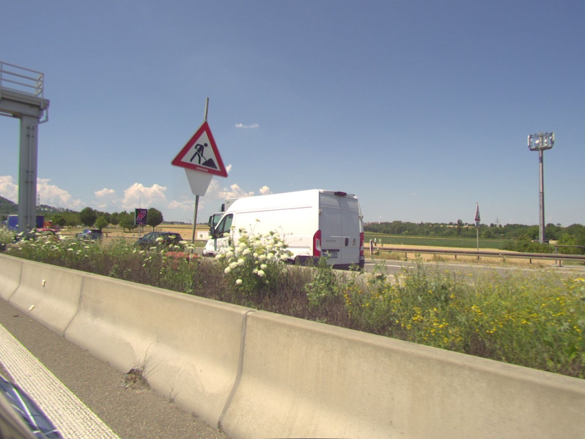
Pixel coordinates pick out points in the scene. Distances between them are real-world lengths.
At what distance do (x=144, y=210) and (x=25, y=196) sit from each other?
46.0m

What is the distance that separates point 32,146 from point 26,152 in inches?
13.6

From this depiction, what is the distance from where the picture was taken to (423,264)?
3557 mm

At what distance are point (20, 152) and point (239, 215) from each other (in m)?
10.7

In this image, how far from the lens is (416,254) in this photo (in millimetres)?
3610

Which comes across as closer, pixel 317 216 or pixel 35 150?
pixel 317 216

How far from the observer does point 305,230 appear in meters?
8.81

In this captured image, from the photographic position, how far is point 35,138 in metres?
14.9

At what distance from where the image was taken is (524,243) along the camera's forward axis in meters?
71.7

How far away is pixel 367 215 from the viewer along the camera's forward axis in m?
8.14

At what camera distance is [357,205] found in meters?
7.83

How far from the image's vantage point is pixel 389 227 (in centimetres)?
882

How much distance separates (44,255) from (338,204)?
7.86 metres

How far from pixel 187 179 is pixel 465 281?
9684 millimetres

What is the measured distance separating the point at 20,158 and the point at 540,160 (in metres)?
86.0

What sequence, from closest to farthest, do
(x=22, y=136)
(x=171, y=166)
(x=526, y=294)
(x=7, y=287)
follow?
(x=171, y=166), (x=7, y=287), (x=526, y=294), (x=22, y=136)

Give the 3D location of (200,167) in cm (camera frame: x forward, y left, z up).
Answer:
(726, 180, 100)

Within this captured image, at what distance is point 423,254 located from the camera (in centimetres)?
364

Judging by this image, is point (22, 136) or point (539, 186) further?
point (539, 186)

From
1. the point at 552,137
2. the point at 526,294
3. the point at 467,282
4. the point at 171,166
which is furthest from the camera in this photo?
the point at 552,137

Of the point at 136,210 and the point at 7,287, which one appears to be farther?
the point at 136,210

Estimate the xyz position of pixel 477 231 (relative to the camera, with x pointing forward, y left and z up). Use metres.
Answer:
(21.04, -10.94, -0.71)

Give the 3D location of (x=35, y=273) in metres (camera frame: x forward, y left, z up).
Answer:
(6.96, 4.72, -0.96)
